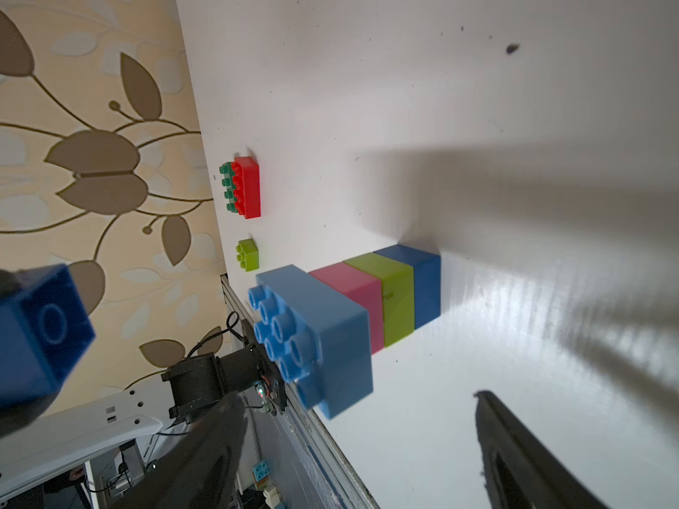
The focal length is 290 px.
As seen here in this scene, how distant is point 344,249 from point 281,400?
0.976 ft

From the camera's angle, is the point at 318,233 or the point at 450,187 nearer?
the point at 450,187

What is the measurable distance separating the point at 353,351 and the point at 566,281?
0.075 m

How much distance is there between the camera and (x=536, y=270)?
0.100 meters

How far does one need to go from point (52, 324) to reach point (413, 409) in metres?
0.178

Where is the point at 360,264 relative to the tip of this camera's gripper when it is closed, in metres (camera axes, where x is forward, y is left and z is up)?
(0.038, -0.006, 0.046)

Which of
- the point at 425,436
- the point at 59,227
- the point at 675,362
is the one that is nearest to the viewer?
the point at 675,362

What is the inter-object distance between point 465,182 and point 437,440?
0.451 feet

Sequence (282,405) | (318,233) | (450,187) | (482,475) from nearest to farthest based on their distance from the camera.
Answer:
1. (450,187)
2. (482,475)
3. (318,233)
4. (282,405)

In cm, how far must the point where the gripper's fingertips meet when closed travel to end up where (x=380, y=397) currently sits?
12.0

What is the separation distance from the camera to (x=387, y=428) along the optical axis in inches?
8.05

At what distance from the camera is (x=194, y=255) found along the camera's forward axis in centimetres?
69.1

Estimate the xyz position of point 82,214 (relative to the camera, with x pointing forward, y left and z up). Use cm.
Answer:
(56.5, 48.9, 7.1)

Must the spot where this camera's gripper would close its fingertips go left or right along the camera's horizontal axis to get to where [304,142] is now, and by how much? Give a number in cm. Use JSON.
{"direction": "left", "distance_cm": 3.0}

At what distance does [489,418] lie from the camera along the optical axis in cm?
8.8

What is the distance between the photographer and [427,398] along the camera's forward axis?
16.3 cm

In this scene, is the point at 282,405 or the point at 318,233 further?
the point at 282,405

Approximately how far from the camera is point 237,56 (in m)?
0.277

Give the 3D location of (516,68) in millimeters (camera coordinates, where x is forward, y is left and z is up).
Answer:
(90, -58, 57)

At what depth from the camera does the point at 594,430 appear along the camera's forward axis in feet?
0.315

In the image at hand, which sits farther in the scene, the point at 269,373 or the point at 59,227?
the point at 59,227

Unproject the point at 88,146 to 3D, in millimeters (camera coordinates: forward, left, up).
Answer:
(547, 465, 186)

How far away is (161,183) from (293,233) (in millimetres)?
514

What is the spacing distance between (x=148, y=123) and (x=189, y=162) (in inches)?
3.73

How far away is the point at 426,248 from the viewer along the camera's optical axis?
0.139m

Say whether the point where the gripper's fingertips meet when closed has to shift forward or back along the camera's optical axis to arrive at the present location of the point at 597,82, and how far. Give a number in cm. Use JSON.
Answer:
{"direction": "back", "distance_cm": 2.0}

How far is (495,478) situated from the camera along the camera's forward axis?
84 millimetres
